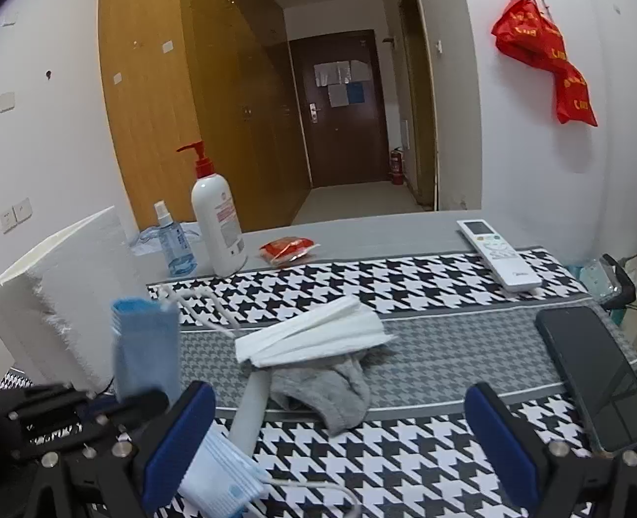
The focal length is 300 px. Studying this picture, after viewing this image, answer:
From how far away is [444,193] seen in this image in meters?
1.821

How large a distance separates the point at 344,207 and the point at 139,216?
78.80 inches

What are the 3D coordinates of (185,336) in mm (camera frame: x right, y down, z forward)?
(-156, 85, 320)

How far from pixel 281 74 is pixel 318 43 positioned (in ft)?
2.682

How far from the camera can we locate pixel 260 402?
21.1 cm

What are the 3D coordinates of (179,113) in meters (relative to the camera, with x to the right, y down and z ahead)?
(-0.697, -0.739, 1.273)

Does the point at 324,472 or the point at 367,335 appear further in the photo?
the point at 367,335

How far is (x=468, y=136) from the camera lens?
4.015 feet

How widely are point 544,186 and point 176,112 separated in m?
1.793

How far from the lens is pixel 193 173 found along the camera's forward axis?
4.659 ft

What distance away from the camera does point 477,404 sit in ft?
0.285

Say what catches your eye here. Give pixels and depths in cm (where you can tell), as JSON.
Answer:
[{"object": "remote", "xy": [497, 255], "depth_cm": 32.1}, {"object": "red packet", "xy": [290, 250], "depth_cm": 41.9}, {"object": "spray bottle", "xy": [174, 245], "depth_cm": 45.6}, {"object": "dark phone", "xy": [596, 376]}, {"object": "white foam block", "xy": [58, 302]}, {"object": "grey sock", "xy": [329, 396], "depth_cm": 19.2}]

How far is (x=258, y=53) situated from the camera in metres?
2.111

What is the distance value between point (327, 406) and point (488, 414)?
0.425ft

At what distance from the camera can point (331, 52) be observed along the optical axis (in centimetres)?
309.3

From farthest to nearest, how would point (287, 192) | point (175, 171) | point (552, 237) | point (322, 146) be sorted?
1. point (322, 146)
2. point (287, 192)
3. point (175, 171)
4. point (552, 237)

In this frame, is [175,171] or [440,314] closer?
[440,314]

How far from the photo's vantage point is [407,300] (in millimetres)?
308
